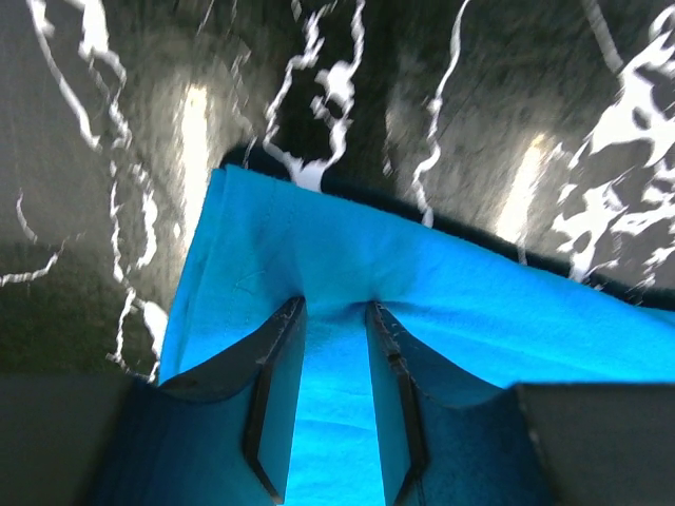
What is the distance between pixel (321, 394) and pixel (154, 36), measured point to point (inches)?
5.5 inches

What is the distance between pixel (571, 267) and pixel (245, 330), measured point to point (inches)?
4.8 inches

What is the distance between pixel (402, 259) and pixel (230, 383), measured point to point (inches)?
3.1 inches

